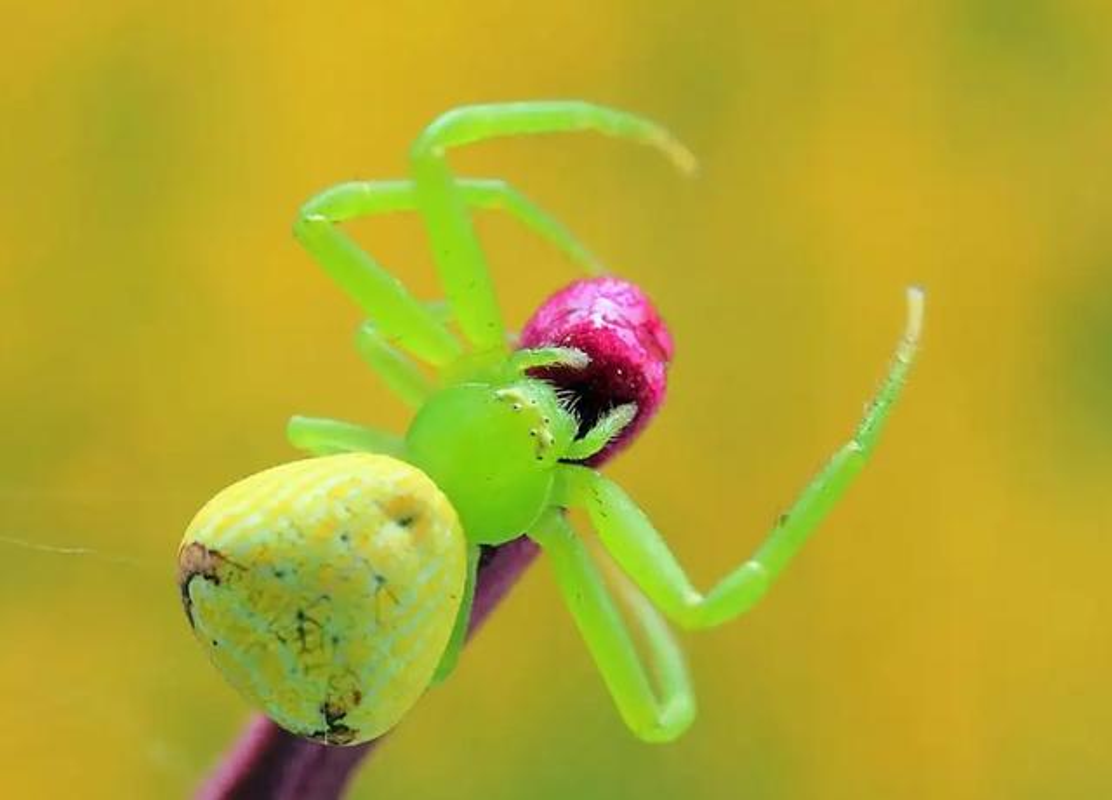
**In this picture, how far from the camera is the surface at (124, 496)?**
71 millimeters

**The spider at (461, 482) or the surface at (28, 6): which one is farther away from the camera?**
the surface at (28, 6)

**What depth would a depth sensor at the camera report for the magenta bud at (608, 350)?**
50 millimeters

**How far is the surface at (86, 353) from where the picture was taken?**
73 millimeters

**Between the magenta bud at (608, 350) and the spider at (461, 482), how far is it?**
5 millimeters

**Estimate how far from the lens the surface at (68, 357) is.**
73 millimeters

